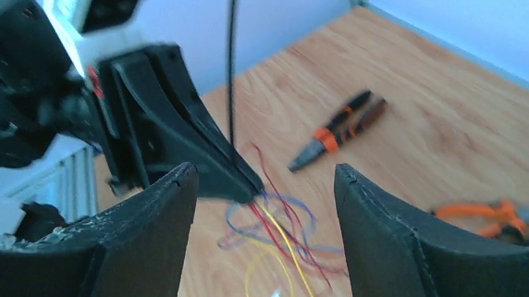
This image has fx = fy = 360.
(1) Measure the sideways offset of the pliers located at (x=511, y=218) from the jaws. Give it in cm.
Solution: 28.7 to the right
(2) How far forward until the jaws are level with the pliers located at (x=511, y=218)? Give it in cm. Leave out the unit.
Solution: 10.0
